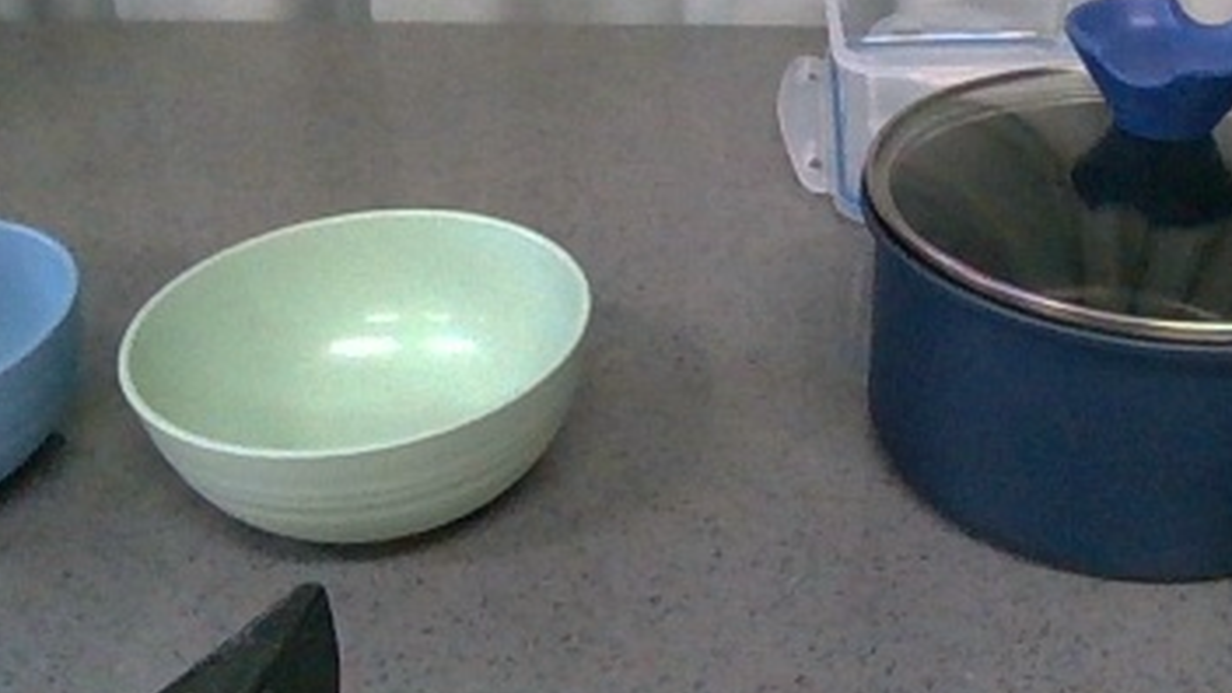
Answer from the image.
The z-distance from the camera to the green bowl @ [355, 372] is 46.1 centimetres.
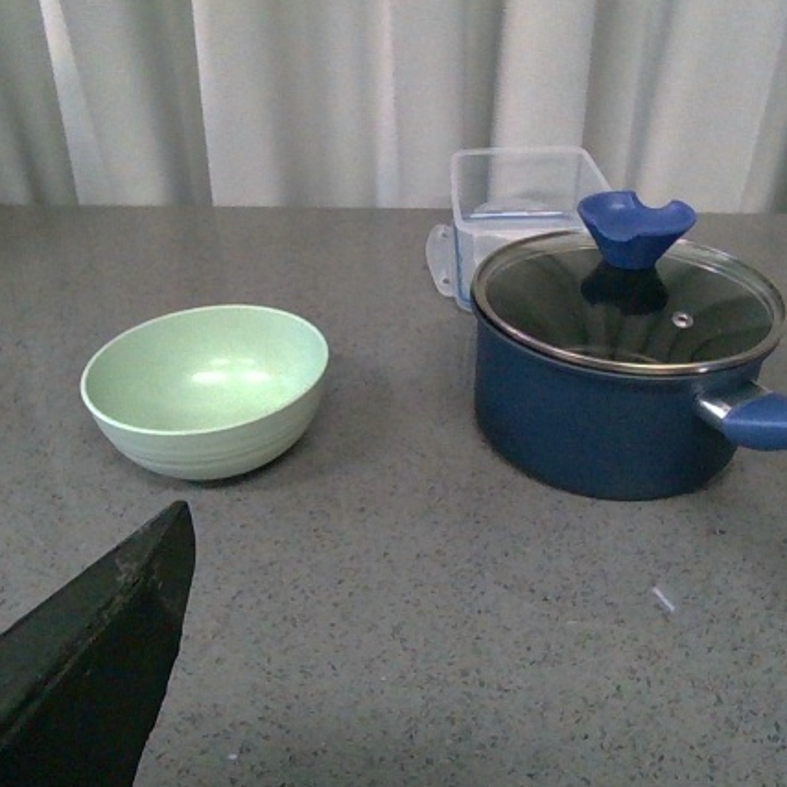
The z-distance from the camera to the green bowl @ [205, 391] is 46.3 centimetres.
